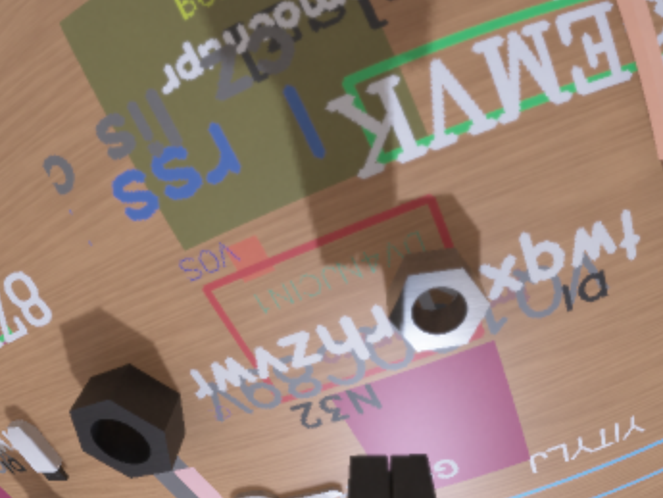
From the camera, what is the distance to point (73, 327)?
0.534ft

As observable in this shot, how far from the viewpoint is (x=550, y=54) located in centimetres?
11.5

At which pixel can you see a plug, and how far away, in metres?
[37, 450], 0.187 metres

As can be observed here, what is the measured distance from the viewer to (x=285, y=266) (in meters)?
0.15

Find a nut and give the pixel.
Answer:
(137, 408)

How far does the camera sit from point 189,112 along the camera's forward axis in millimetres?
128

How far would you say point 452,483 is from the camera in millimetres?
188

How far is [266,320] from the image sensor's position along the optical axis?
0.511 feet

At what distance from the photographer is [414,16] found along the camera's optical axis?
0.11 meters

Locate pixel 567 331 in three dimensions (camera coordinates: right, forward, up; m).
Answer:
(0.080, 0.152, -0.028)

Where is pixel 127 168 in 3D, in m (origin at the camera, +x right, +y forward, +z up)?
(-0.060, 0.136, 0.024)

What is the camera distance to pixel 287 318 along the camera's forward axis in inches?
6.11
